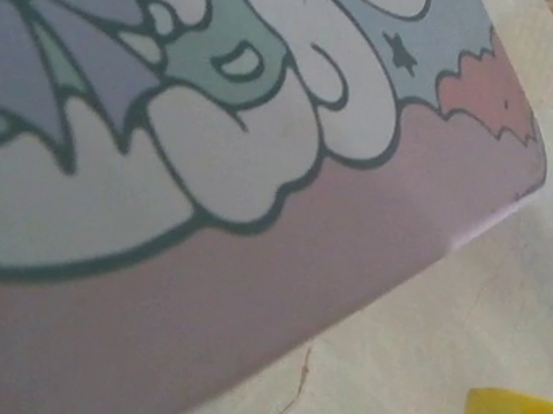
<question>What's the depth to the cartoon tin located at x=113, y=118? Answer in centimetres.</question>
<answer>5.2 centimetres</answer>
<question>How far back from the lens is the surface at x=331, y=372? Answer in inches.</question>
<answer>6.1 inches</answer>
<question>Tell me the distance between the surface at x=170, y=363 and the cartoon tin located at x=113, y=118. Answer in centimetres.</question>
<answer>2.0 centimetres</answer>
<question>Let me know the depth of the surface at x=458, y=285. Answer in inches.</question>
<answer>8.6 inches</answer>
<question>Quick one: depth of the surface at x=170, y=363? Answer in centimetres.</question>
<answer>4.7 centimetres</answer>
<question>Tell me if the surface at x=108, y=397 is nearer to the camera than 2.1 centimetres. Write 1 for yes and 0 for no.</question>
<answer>0</answer>
